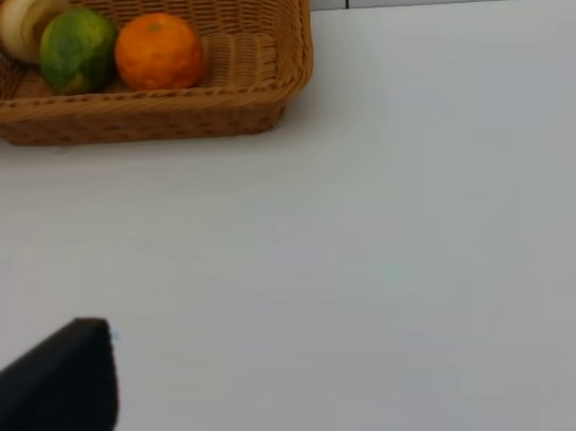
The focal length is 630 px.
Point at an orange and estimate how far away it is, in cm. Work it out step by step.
Position in the image: (158, 49)
Edge pixels: (115, 51), (203, 51)
Span in pixels = 203 - 115 = 88 px
Physical span ~ 7.2 cm
Distance from the camera = focal length * physical span / span in pixels = 630 * 7.2 / 88 = 51.5 cm
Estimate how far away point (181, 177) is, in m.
0.516
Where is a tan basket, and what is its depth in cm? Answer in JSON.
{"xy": [249, 12], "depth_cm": 61.9}
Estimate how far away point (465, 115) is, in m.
0.555
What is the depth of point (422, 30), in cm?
64.4
